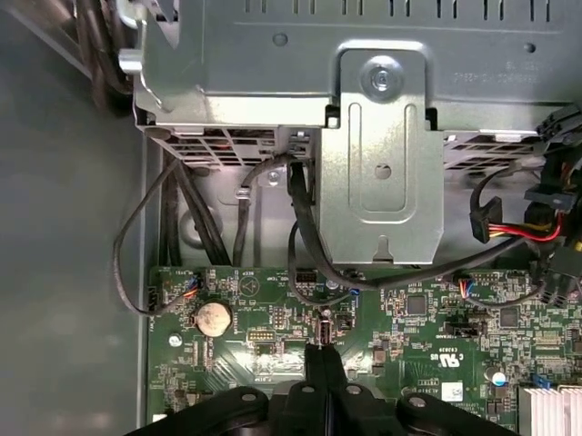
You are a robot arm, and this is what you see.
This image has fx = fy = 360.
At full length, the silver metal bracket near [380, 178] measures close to 8 cm.
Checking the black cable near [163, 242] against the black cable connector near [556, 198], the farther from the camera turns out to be the black cable.
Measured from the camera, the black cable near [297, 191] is 15 cm away.
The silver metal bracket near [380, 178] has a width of 5 cm.
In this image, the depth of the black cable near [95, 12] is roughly 11 cm.
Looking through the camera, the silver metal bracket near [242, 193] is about 23 cm away.
